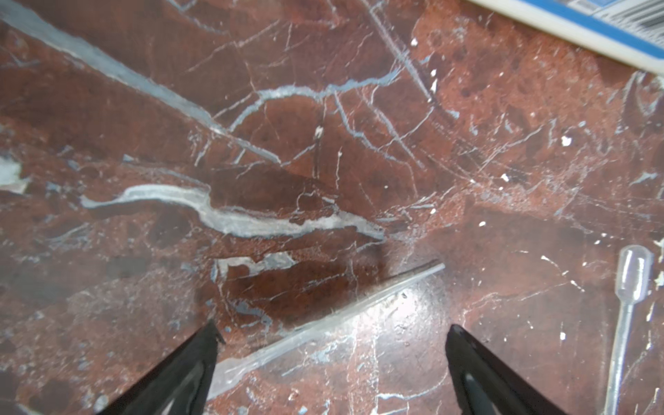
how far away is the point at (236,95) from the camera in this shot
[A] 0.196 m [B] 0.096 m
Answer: [B]
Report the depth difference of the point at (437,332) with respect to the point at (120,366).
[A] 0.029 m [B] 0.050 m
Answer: [A]
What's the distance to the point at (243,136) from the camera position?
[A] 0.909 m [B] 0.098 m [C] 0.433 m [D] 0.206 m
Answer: [B]
